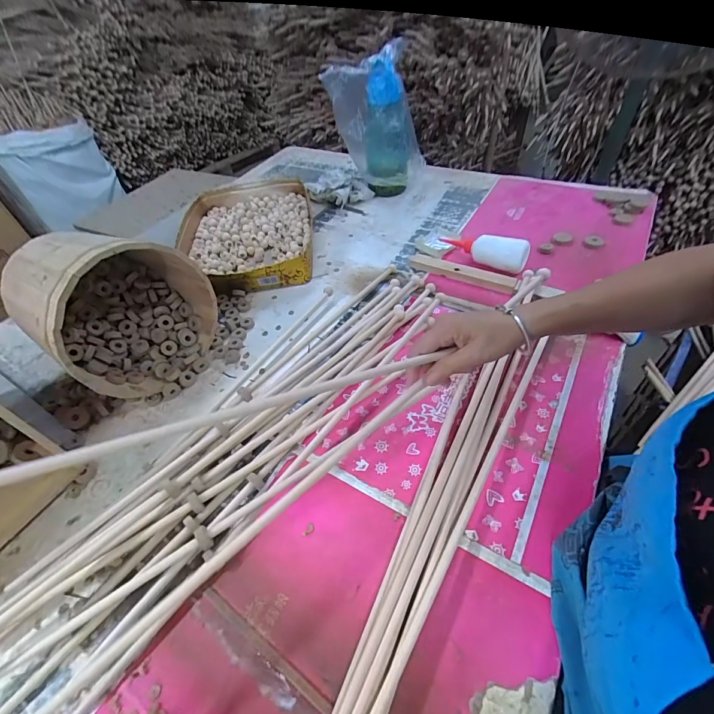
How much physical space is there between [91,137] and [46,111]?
187 millimetres

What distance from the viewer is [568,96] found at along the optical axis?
1.238 metres

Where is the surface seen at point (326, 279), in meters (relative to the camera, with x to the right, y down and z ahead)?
(-0.064, -0.161, 0.760)

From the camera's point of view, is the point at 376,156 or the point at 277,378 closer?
the point at 277,378

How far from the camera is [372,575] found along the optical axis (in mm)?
396

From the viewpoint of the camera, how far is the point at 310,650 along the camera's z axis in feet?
1.176

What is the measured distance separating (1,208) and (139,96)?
976 mm

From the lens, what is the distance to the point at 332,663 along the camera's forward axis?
1.150 ft

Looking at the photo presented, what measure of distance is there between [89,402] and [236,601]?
1.286 ft

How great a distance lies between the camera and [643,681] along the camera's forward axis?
0.205 metres

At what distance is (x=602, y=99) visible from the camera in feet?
3.939

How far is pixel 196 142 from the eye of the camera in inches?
93.93

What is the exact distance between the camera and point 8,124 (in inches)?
62.70

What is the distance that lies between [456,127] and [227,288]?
3.428 ft

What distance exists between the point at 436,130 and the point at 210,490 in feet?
4.640

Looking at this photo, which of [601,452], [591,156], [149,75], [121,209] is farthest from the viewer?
[149,75]

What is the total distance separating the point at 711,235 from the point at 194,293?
1.655m

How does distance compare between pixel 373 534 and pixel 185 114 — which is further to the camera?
pixel 185 114

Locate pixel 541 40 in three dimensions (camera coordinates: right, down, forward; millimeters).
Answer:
(982, -1683, 1941)

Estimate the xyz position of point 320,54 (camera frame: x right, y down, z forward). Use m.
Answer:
(-0.147, -1.207, 1.459)

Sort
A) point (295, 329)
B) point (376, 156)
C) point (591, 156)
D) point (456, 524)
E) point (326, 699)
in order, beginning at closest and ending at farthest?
point (326, 699) → point (456, 524) → point (295, 329) → point (376, 156) → point (591, 156)

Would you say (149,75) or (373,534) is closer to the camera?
(373,534)

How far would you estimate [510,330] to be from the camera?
38.1 cm
